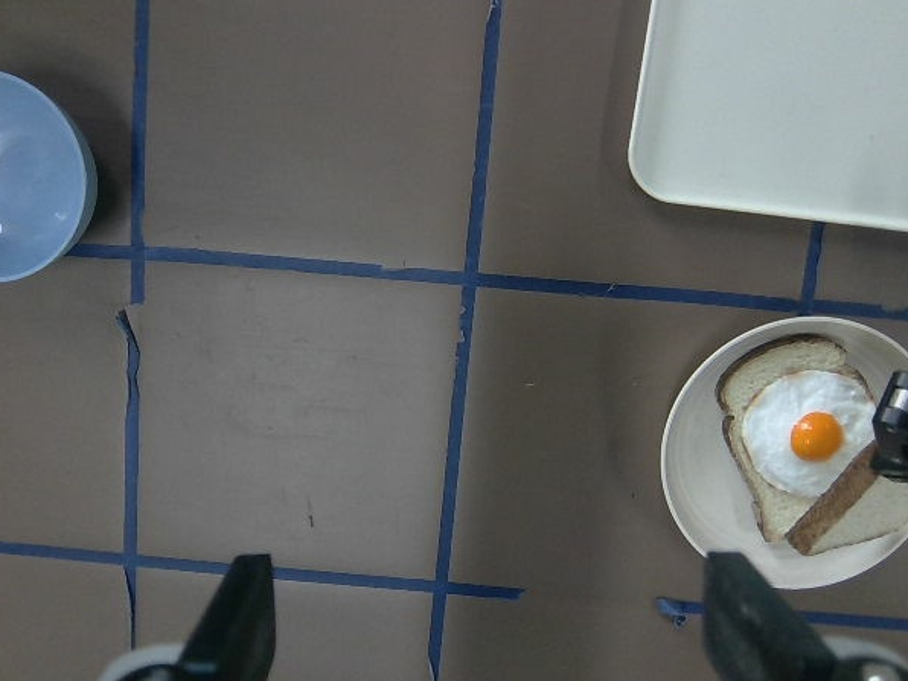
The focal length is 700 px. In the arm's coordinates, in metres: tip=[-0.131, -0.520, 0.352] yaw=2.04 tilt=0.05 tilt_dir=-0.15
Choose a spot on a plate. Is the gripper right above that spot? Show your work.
Plate: at (709, 498)
Spot straight below the gripper: (457, 326)
Error right in the image ~ 0.185 m
Error up in the image ~ -0.131 m
Image right, in the arm's axes = (cos(yaw), sin(yaw)) = (cos(2.04), sin(2.04)) = (-0.452, 0.892)
Image up, in the arm's axes = (-sin(yaw), cos(yaw)) = (-0.892, -0.452)
Move = error right * image right + error up * image up = 0.185 * (-0.452, 0.892) + (-0.131) * (-0.892, -0.452) = (0.033, 0.224) m
New position = tip + move = (-0.131, -0.520) + (0.033, 0.224) = (-0.098, -0.296) m
Distance to move = sqrt(0.033**2 + 0.224**2) = 0.226 m
Lined up (within 0.02 m)? 0.226 >= 0.02, so no
